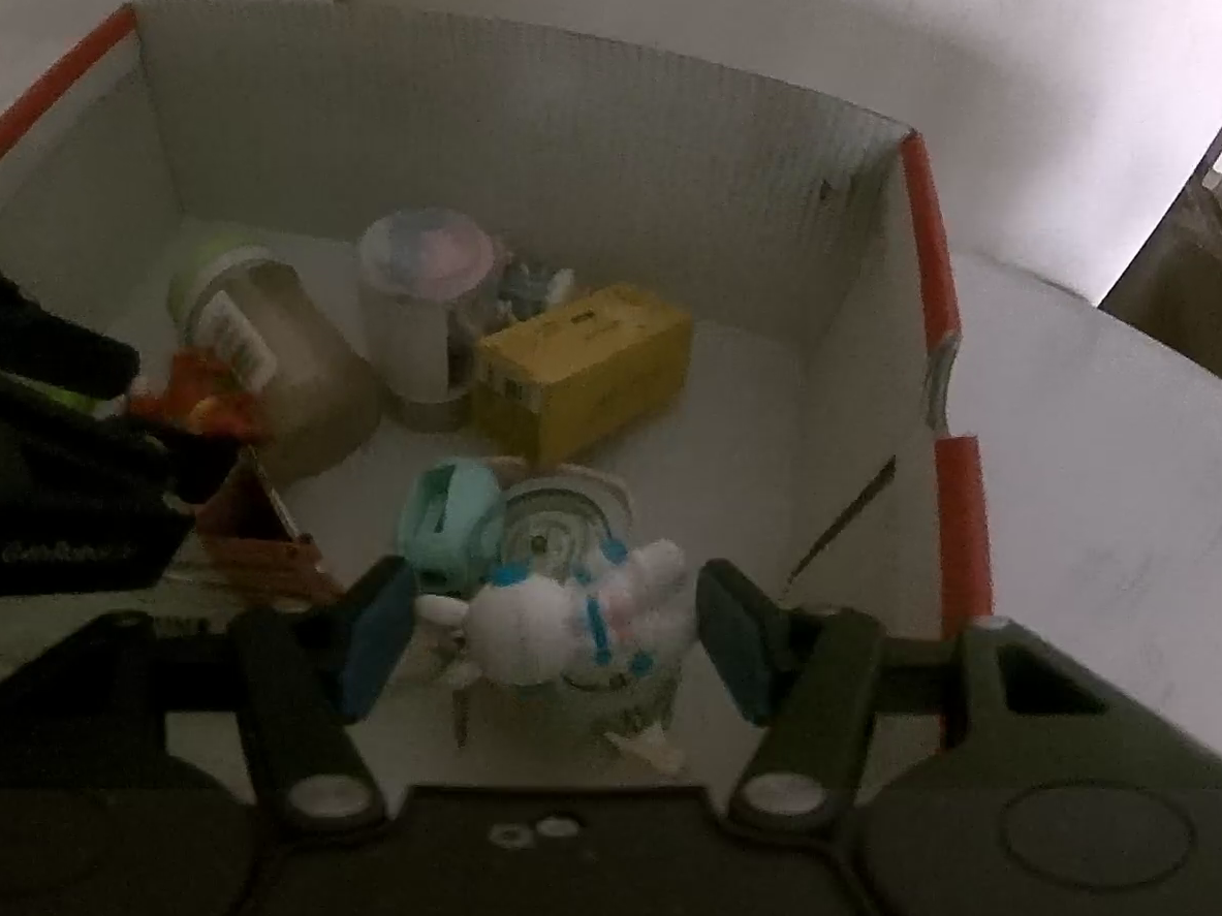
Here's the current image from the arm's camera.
**Question:** For this image, determine the depth of the box located at (567, 377). I need it in mm. Roughly is fine. Just the number.
**Answer:** 208

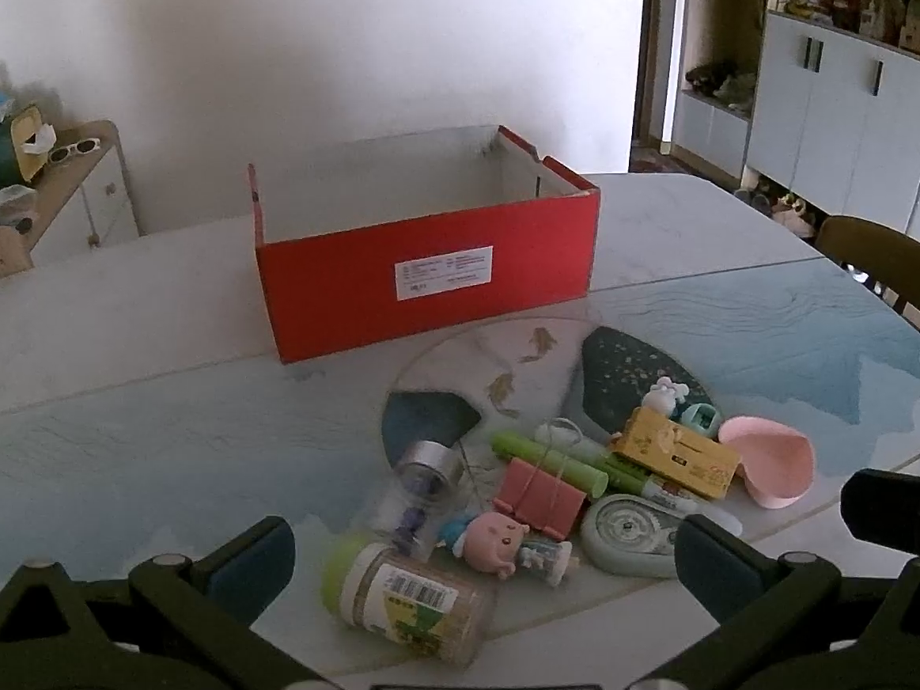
**Question:** For this image, determine the depth of the red box located at (498, 225). I need it in mm. Roughly is fine. Just the number.
**Answer:** 437

